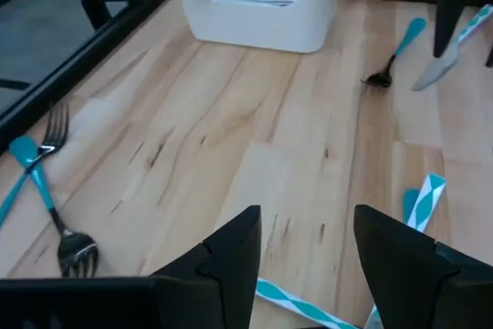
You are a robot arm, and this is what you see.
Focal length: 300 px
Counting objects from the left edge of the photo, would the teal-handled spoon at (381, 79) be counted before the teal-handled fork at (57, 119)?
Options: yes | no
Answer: no
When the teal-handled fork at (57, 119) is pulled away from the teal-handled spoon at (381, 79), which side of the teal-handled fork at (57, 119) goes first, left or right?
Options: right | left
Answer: left
